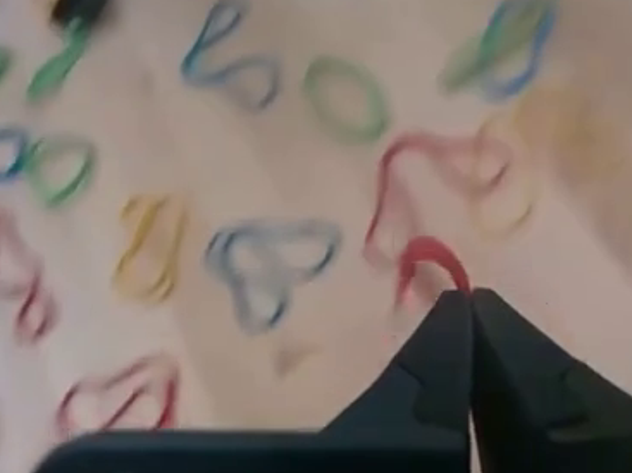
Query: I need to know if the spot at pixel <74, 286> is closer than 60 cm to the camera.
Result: yes
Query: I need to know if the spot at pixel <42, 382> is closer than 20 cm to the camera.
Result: no
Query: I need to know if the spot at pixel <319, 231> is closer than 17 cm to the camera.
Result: no
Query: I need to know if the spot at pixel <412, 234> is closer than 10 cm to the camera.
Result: no
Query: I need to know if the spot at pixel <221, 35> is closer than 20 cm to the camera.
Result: no
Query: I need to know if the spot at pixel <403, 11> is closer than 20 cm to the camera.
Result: no
